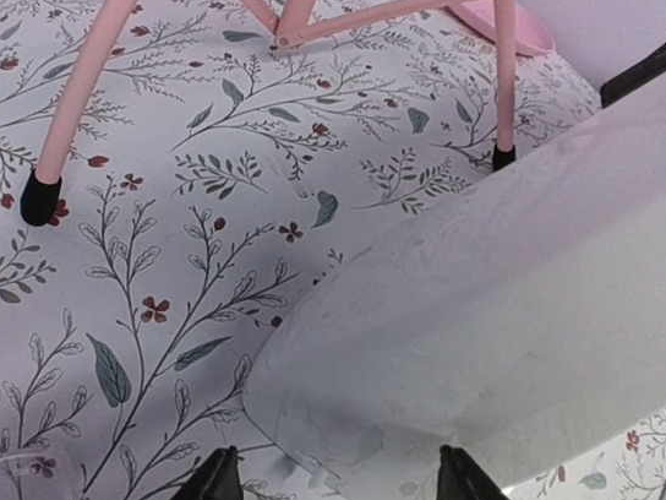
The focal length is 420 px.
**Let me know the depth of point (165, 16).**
Point (165, 16) has a depth from the camera of 29.4 centimeters.

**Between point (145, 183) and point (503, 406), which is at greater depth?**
Comparing how far point (145, 183) and point (503, 406) are from the camera, the farther is point (145, 183).

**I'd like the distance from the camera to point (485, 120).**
The depth of point (485, 120) is 35.4 centimeters.

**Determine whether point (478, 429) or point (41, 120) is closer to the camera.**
Of point (41, 120) and point (478, 429), the one nearer the lens is point (478, 429).

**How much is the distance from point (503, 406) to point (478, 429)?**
Point (478, 429) lies at a distance from point (503, 406) of about 1.1 centimeters.

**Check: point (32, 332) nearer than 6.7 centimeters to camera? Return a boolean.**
False

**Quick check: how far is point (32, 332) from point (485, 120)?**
Measured in 3D, the distance from point (32, 332) to point (485, 120) is 37.5 centimeters.

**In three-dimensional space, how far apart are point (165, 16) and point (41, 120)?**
Measured point to point, point (165, 16) and point (41, 120) are 14.9 centimeters apart.

